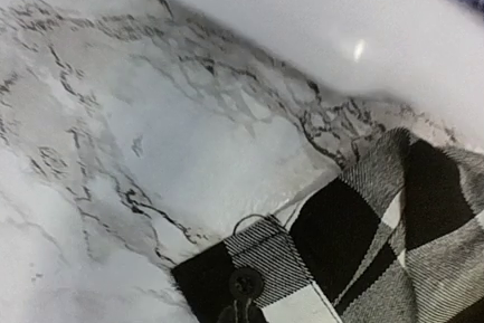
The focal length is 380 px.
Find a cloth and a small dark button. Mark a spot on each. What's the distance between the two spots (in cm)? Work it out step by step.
Cloth: at (419, 271), depth ≈ 12.0 cm
Small dark button: at (246, 281), depth ≈ 12.5 cm
Difference in the image plane ≈ 6.3 cm
Depth difference = 12.5 − 12.0 = 0.5 cm
Distance = √(difference in the image plane² + depth difference²) = √(6.3² + 0.5²) = 6.3 cm
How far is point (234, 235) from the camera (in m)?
0.132
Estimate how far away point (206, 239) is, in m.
0.131
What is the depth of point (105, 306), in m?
0.124
